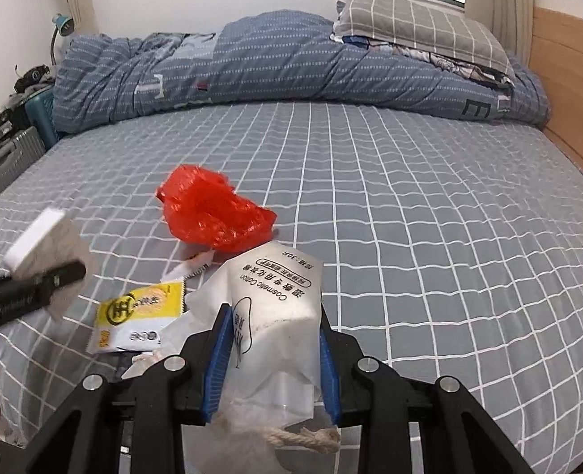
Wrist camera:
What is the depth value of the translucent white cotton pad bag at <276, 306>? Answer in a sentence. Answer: The distance between the lens and the translucent white cotton pad bag at <276, 306> is 10.3 cm.
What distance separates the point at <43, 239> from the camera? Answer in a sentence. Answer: The depth of the point at <43, 239> is 14.8 cm.
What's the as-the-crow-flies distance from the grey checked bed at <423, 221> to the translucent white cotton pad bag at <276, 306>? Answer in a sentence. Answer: The grey checked bed at <423, 221> and the translucent white cotton pad bag at <276, 306> are 31.9 cm apart.
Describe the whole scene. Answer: A bed with a grey sheet patterned in white grid lines fills most of the view, with rolled-up bluish-grey bedding and a pillow at the far end. Near the camera, a gripper with blue inner edges is at a translucent bag with dark printing, close to a crumpled red wrapper and a yellow and white packet. Part of another dark gripper with something white shows at the left edge.
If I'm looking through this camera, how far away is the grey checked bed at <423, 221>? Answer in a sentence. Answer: The photo places the grey checked bed at <423, 221> at a depth of 35.5 cm.
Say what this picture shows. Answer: A gripper with black and blue jaws is at a translucent cosmetic cotton bag on a checked bed, with a few wrappers lying nearby.
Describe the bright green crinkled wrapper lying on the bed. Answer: The crinkled wrapper on the bed is red, not green.
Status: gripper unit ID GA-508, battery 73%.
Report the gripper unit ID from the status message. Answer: The gripper unit ID is GA-508.
